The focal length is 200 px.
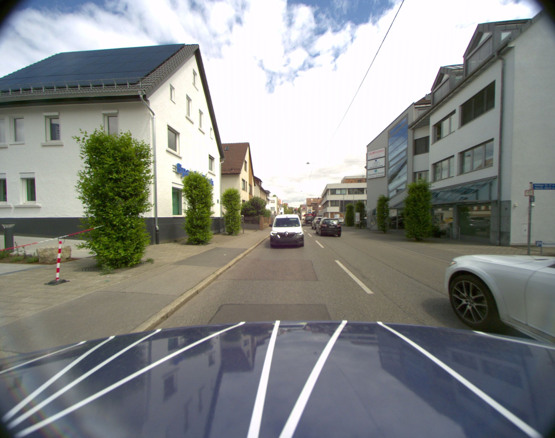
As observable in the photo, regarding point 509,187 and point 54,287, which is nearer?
point 54,287

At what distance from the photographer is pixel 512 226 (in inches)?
399

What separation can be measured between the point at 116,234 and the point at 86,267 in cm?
197

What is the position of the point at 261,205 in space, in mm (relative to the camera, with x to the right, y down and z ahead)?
(-2058, -1689, 24951)

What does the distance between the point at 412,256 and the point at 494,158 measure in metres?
8.15

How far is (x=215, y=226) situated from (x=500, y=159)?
18.5 metres

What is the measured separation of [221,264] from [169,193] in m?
6.47

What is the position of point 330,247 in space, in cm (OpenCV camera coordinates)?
(288, 157, 1086)

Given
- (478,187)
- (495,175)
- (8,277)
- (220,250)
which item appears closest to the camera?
(8,277)

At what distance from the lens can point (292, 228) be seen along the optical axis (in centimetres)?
1105

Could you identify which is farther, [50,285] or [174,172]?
[174,172]

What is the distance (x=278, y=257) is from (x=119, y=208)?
5.60 meters

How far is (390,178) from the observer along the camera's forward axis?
21547mm

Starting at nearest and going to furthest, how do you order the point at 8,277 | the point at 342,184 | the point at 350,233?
the point at 8,277 → the point at 350,233 → the point at 342,184

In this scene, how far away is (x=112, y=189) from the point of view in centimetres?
524

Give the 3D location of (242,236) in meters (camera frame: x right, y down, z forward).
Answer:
(-2.94, 1.44, 16.25)

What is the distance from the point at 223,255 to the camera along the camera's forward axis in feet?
27.2

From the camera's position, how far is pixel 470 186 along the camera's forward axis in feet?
43.4

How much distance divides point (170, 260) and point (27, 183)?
33.3 ft

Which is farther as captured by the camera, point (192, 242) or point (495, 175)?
point (495, 175)

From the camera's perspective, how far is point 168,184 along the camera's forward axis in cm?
1073

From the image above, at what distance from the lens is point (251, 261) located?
776 cm

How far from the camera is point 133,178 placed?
17.9ft
